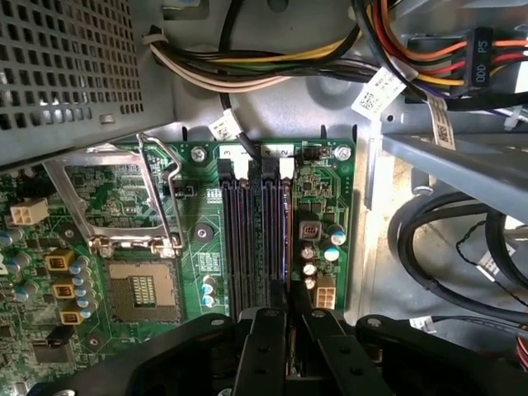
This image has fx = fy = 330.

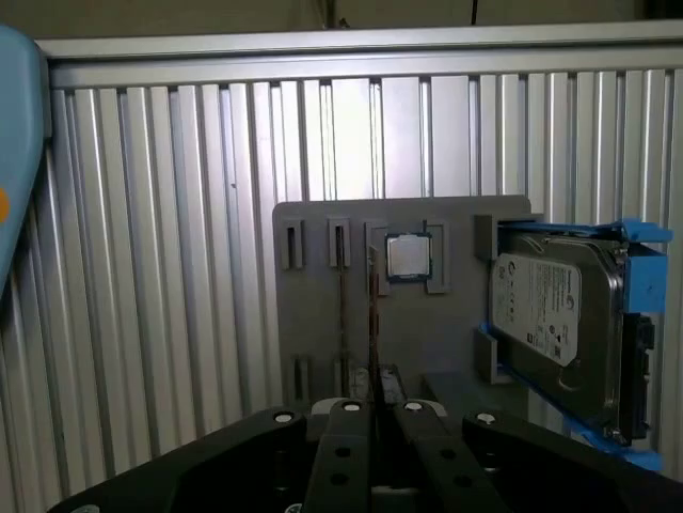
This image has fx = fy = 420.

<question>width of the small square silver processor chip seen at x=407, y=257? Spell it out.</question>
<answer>Four centimetres.</answer>
